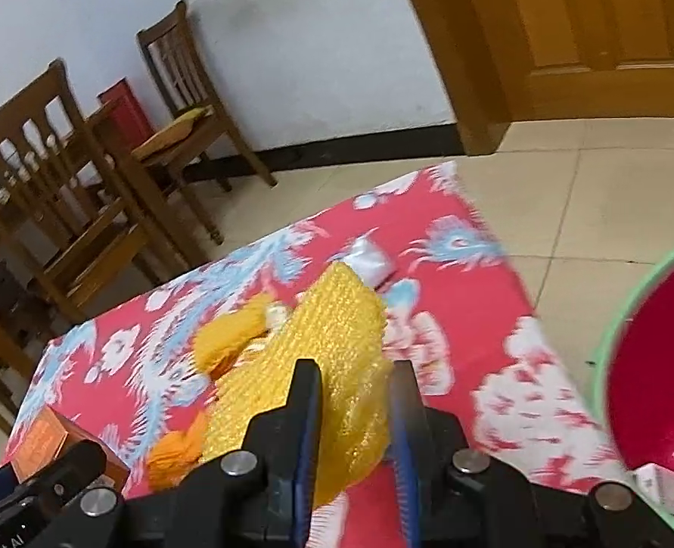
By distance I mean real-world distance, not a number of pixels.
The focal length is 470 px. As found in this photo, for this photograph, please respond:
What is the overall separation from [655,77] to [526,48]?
45.1cm

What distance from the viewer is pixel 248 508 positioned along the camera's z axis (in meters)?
0.073

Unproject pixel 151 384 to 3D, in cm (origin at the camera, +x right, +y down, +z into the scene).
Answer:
(-17.3, 10.4, 40.1)

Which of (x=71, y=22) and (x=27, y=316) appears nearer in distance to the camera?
(x=27, y=316)

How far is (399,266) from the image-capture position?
376 millimetres

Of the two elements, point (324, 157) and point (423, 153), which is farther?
point (324, 157)

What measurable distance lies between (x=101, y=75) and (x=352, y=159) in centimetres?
166.3

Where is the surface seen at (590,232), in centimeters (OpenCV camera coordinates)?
(62.9, -9.8, 103.2)

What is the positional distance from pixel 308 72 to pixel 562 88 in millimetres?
930

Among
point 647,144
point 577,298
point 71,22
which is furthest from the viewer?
point 71,22

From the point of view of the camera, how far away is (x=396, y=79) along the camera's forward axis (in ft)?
4.875

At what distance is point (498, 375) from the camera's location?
0.258 metres

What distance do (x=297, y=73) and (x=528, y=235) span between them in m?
1.081

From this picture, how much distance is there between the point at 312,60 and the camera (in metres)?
1.590

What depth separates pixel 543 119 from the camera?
1476 mm

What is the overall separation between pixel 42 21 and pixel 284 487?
123.87 inches

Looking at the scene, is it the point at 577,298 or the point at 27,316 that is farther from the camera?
the point at 27,316

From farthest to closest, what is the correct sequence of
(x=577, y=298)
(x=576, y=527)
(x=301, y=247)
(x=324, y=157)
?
(x=324, y=157)
(x=577, y=298)
(x=301, y=247)
(x=576, y=527)

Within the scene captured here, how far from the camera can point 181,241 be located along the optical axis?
5.172 ft

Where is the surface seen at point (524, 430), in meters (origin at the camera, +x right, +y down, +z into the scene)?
(0.099, 0.084, 0.224)

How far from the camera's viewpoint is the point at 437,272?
349mm

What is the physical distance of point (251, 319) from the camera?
36.6 centimetres

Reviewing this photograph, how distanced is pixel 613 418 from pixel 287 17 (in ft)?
5.367
